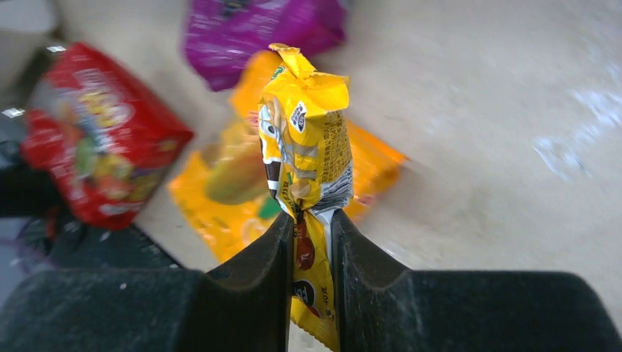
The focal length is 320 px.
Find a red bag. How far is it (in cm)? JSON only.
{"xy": [108, 138], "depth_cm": 28.5}
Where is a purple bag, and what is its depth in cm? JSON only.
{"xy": [234, 27], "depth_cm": 25.7}
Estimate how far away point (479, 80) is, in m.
0.229
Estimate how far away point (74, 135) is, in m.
0.305
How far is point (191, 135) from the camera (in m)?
0.331
